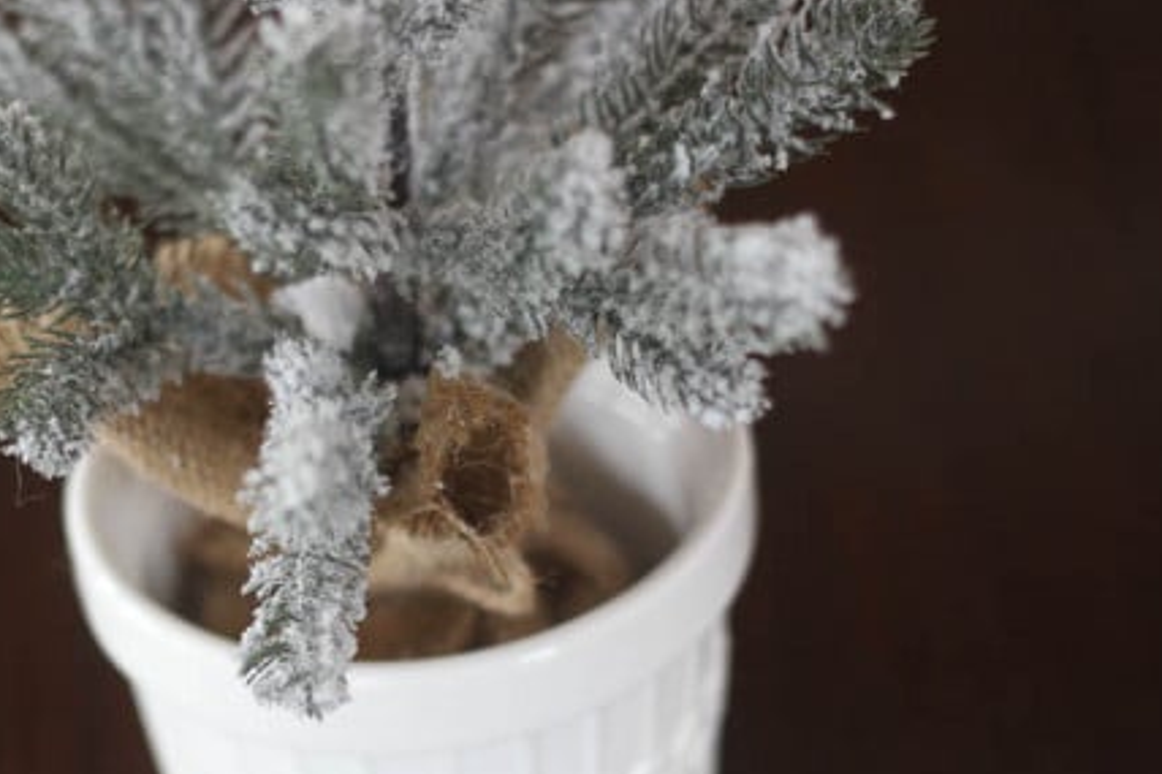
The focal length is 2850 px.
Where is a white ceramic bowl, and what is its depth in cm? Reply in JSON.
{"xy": [446, 745], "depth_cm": 49.7}
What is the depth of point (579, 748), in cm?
51.4
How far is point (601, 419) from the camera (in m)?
0.556
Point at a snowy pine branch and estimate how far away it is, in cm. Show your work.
Location: (310, 525)
Opposite edges: (297, 707), (327, 348)
Size in pixels = sqrt((327 - 297)**2 + (707 - 348)**2) = 360 px
Actual size ~ 5.4 cm
Distance = focal length * actual size / size in pixels = 2850 * 5.4 / 360 = 42.8 cm
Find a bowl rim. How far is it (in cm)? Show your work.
Location: (617, 617)
Opposite edges: (85, 612), (747, 552)
Size in pixels = sqrt((747 - 85)**2 + (612 - 552)**2) = 665 px
Actual size ~ 11.8 cm
Distance = focal length * actual size / size in pixels = 2850 * 11.8 / 665 = 50.6 cm
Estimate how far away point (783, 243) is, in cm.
40.2
